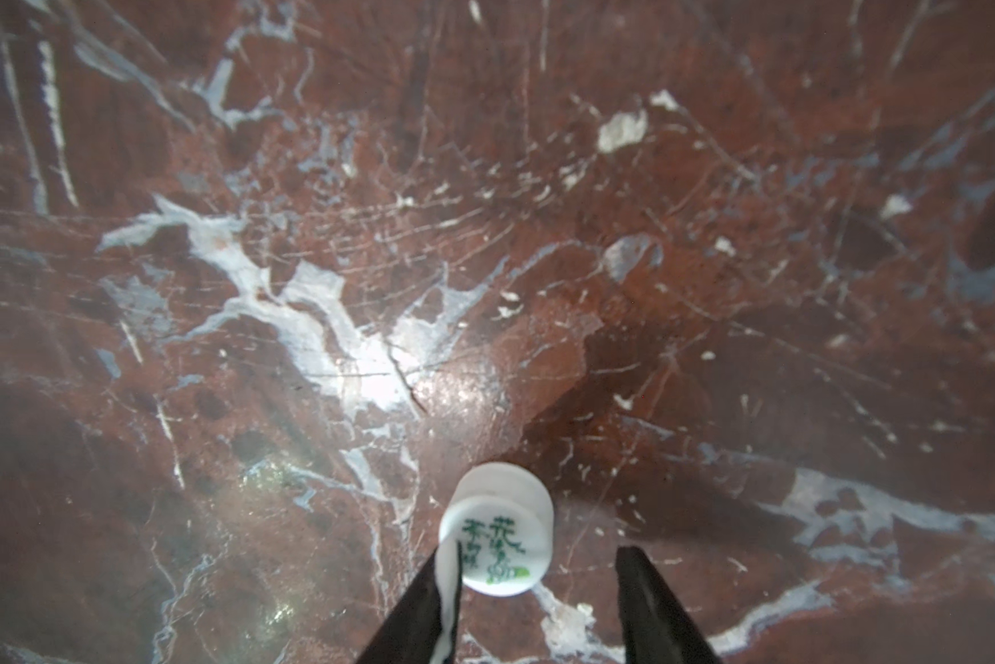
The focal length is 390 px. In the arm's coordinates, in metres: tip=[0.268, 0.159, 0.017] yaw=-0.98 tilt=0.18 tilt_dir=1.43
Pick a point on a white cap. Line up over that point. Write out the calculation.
White cap: pixel (495, 540)
Where the gripper would land: (538, 559)
Offset right in the picture ≈ -0.010 m
Offset up in the picture ≈ 0.004 m
Picture right, in the arm's axes = (cos(yaw), sin(yaw)) = (cos(-0.98), sin(-0.98)) = (0.557, -0.830)
Picture up, in the arm's axes = (-sin(yaw), cos(yaw)) = (0.830, 0.557)
Move = offset right × picture right + offset up × picture up = -0.010 × (0.557, -0.830) + 0.004 × (0.830, 0.557) = (-0.002, 0.011) m
Target = tip + move = (0.268, 0.159) + (-0.002, 0.011) = (0.266, 0.170) m
Length of the move = √((-0.002)² + 0.011²) = 0.011 m
Already lined up (within 0.02 m)? 0.011 < 0.02, so yes
